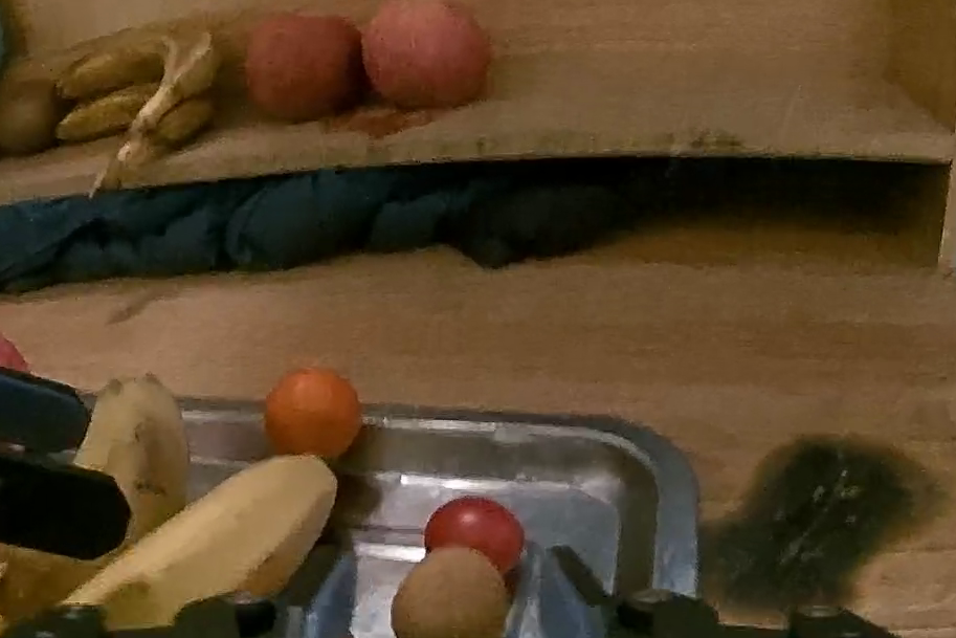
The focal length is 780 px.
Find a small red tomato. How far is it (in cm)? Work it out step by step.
Location: (472, 528)
Edges: (431, 514), (525, 548)
Span in the image = √((525 - 431)² + (548 - 514)²) = 100 px
Actual span ≈ 2.6 cm
Distance from the camera = focal length × actual span / span in the image = 780 × 2.6 / 100 = 20.3 cm
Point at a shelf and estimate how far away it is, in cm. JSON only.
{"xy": [645, 122], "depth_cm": 33.7}
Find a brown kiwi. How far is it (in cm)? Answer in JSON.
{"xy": [446, 608], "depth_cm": 17.0}
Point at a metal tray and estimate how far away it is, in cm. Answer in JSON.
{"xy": [631, 462], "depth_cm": 22.1}
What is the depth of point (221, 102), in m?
0.439
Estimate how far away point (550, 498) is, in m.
0.227
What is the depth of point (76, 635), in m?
0.084
